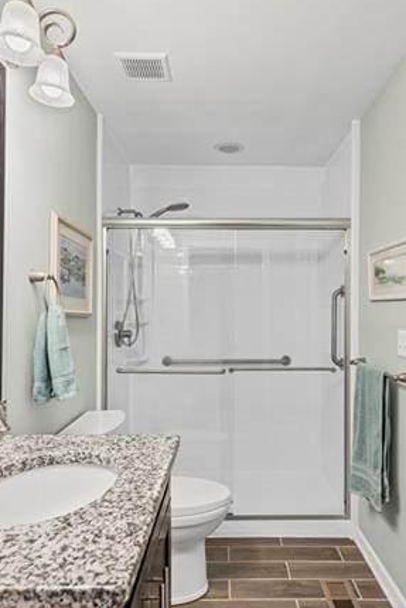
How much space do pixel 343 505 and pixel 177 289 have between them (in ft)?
5.31

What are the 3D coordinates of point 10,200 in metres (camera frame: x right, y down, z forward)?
(-0.62, -0.34, 1.76)

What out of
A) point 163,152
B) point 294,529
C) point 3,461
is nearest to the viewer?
point 3,461

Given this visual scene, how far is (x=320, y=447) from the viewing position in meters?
3.45

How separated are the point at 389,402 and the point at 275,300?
49.5 inches

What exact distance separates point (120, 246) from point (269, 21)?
5.29ft

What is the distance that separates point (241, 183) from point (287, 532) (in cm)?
243

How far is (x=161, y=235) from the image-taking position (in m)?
3.31

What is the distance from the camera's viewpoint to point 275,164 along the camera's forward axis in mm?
3924

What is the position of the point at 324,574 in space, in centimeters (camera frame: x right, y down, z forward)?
(59, 130, 254)

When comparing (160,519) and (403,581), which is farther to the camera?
(403,581)

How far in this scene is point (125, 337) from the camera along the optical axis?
3288mm

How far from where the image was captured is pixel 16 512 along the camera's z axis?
4.15 feet

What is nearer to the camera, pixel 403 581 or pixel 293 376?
pixel 403 581

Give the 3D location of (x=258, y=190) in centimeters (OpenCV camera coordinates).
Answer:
(42, -86, 402)

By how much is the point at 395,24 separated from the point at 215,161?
200 centimetres

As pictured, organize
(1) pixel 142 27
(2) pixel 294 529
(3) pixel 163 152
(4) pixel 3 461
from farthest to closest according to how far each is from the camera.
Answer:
(3) pixel 163 152, (2) pixel 294 529, (1) pixel 142 27, (4) pixel 3 461

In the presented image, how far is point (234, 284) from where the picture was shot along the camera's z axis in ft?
11.2

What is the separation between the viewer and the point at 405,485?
2166 millimetres

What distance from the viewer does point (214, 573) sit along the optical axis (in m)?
2.57

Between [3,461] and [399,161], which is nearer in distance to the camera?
[3,461]

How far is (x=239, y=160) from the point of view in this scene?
3.83 metres

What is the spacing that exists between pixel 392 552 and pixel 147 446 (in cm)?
146
